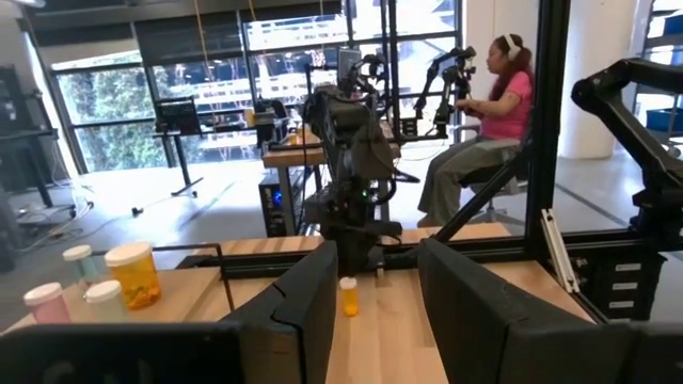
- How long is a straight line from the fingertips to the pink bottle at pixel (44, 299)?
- 36.0 cm
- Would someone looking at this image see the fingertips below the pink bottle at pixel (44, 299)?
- no
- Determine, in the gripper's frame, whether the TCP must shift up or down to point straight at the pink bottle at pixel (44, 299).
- down
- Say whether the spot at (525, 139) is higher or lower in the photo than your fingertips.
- higher
